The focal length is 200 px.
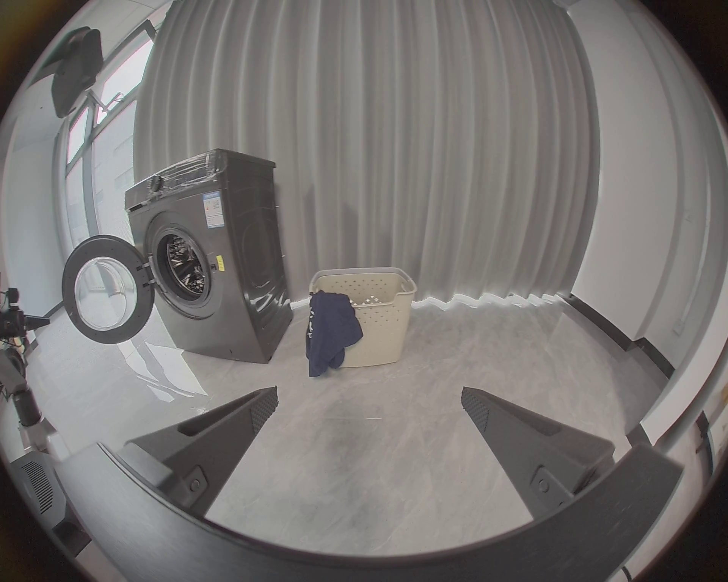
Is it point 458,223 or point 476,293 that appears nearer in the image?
point 458,223

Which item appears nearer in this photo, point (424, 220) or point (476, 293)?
point (424, 220)

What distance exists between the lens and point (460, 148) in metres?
0.86

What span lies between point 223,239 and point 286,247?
0.56 metres

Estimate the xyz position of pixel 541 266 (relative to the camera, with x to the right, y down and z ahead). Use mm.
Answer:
(1291, -171, 1137)

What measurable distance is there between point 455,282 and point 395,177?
72.7cm

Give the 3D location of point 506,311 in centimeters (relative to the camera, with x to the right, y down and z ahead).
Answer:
(97.1, 14.6, 117.4)

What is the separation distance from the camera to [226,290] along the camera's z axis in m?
0.61

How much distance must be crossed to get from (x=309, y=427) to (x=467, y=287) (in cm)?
122.8

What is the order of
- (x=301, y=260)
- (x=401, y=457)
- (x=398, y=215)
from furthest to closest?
(x=301, y=260) > (x=398, y=215) > (x=401, y=457)

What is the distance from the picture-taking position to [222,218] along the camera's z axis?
1.642 ft

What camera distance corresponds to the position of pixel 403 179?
0.93 m

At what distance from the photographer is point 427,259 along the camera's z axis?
3.717 ft

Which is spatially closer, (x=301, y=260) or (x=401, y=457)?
(x=401, y=457)

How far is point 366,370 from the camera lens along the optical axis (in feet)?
2.59

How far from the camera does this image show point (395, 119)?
0.77 meters

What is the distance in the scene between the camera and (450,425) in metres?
0.56

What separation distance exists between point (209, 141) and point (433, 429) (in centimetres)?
172.0

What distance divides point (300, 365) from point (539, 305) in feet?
5.64

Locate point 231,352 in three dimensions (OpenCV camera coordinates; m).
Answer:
(-0.596, 0.278, 0.759)

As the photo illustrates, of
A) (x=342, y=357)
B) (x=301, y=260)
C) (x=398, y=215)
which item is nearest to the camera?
(x=342, y=357)

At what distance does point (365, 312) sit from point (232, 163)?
0.67m

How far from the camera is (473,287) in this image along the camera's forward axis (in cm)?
125.1
